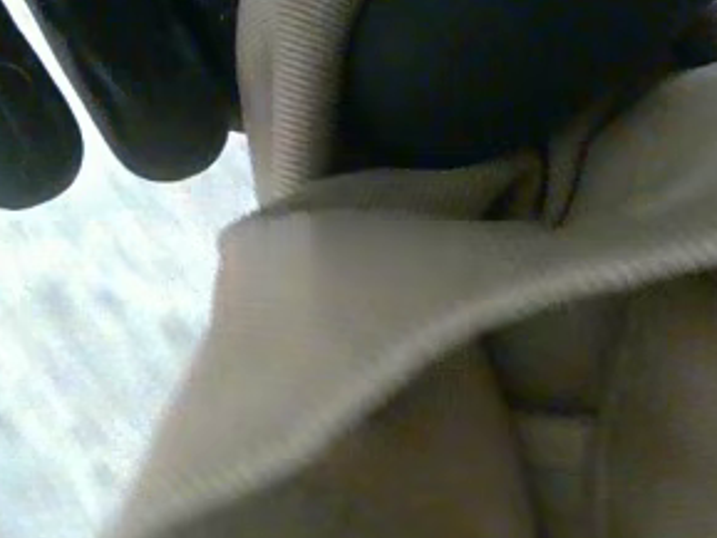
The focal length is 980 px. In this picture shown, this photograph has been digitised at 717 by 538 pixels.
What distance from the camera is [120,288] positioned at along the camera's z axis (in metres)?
0.642

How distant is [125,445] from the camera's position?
605mm

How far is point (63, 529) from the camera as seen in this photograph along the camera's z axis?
574 mm

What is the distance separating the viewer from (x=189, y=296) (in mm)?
659

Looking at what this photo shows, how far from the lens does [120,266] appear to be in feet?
2.124

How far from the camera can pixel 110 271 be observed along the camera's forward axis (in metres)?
0.644

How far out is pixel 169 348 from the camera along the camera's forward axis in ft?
2.099

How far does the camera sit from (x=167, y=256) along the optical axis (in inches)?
26.12
